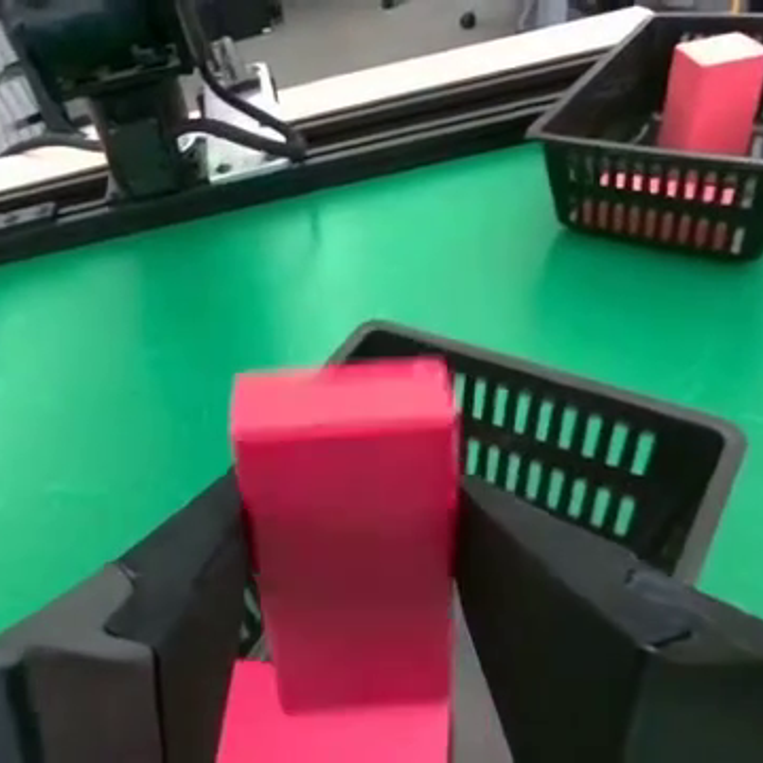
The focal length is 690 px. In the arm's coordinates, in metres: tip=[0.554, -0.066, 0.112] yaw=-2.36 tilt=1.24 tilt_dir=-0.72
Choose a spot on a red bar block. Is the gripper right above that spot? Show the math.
Red bar block: at (346, 499)
Going straight down, the gripper lands at: (347, 500)
Offset right in the picture ≈ 0.001 m
Offset up in the picture ≈ -0.011 m
Picture right, in the arm's axes = (cos(yaw), sin(yaw)) = (cos(-2.36), sin(-2.36)) = (-0.710, -0.704)
Picture up, in the arm's axes = (-sin(yaw), cos(yaw)) = (0.704, -0.710)
Move = offset right * picture right + offset up * picture up = 0.001 * (-0.710, -0.704) + (-0.011) * (0.704, -0.710) = (-0.008, 0.007) m
New position = tip + move = (0.554, -0.066) + (-0.008, 0.007) = (0.546, -0.059) m
Length of the move = sqrt((-0.008)^2 + 0.007^2) = 0.011 m
Lined up (within 0.02 m)? 0.011 < 0.02, so yes
